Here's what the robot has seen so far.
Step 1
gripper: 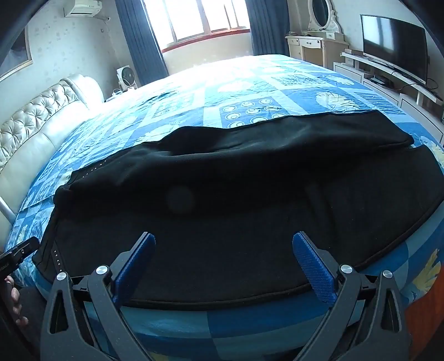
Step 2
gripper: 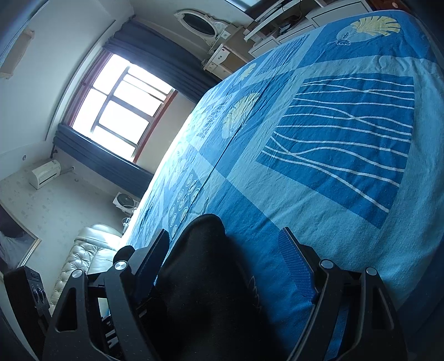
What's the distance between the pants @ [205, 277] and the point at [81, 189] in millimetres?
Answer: 3251
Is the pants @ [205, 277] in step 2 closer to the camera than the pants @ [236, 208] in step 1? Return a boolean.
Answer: true
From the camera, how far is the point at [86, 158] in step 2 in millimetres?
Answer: 2285
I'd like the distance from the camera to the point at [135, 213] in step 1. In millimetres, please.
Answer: 200
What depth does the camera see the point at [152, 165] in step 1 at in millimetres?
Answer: 224
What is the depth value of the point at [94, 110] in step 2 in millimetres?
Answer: 2270
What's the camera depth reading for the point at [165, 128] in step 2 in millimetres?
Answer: 2765
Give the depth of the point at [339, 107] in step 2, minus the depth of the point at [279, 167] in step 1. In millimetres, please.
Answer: -83
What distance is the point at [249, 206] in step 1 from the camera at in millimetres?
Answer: 180
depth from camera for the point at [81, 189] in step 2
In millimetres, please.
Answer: 2206
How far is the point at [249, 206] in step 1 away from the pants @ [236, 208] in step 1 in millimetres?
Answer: 15
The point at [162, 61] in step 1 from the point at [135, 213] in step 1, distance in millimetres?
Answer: 2921
